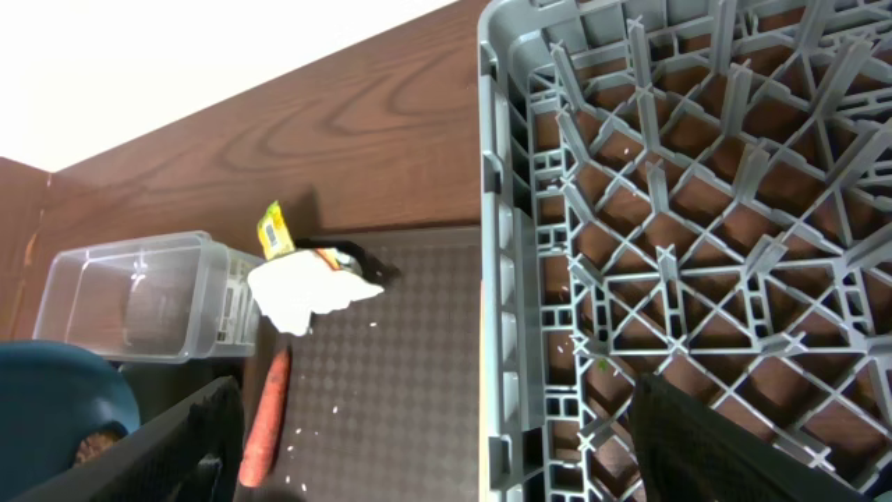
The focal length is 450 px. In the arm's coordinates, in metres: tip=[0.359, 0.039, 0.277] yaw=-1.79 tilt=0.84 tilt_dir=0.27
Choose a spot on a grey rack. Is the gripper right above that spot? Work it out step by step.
Grey rack: at (686, 123)
Spot straight below the gripper: (618, 393)
Offset right in the picture ~ 0.071 m
Offset up in the picture ~ 0.203 m
Picture right, in the arm's axes = (cos(yaw), sin(yaw)) = (cos(-1.79), sin(-1.79)) = (-0.217, -0.976)
Picture up, in the arm's axes = (-sin(yaw), cos(yaw)) = (0.976, -0.217)
Move = offset right * picture right + offset up * picture up = 0.071 * (-0.217, -0.976) + 0.203 * (0.976, -0.217) = (0.183, -0.113) m
Target = tip + move = (0.359, 0.039) + (0.183, -0.113) = (0.542, -0.074) m
Length of the move = sqrt(0.183**2 + (-0.113)**2) = 0.215 m
Lined up (within 0.02 m)? 0.215 >= 0.02, so no
